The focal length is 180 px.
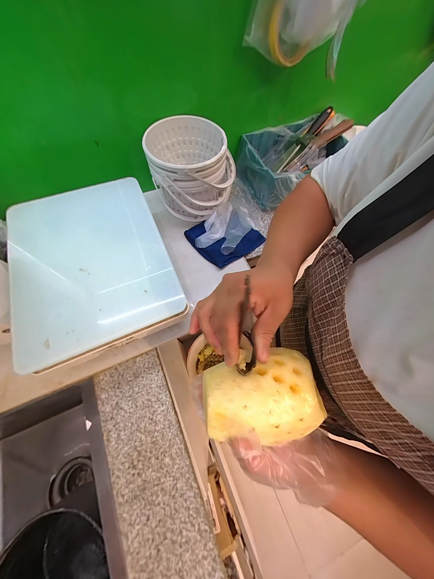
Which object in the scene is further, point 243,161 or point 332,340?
point 243,161

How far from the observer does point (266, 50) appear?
0.434 meters

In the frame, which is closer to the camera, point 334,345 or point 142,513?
point 334,345

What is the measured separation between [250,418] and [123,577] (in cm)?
36.9

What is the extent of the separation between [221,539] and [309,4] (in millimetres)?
1065

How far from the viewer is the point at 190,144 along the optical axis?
0.524 meters

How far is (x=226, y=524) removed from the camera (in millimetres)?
406

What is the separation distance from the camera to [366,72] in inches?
22.58

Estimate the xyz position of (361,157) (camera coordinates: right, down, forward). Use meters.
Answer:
(0.164, -0.149, 0.209)

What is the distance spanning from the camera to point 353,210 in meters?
0.202

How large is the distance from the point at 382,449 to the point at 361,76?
3.162 ft

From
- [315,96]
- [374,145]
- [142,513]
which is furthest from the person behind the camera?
[315,96]

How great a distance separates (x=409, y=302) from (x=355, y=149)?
19.3 centimetres

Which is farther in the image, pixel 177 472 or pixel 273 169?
pixel 273 169

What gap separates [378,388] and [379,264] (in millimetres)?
110

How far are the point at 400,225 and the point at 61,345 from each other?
0.427 meters

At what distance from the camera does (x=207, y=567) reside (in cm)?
28.7

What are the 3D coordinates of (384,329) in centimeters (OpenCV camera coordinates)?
(14.8, 3.5, 16.3)

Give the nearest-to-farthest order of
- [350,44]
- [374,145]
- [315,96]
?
[374,145]
[350,44]
[315,96]

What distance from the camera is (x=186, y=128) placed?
49.8cm

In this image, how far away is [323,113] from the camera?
1.863 ft

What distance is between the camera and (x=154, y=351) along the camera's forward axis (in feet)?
1.337

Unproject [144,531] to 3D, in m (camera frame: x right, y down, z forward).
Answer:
(-0.117, 0.391, 0.299)
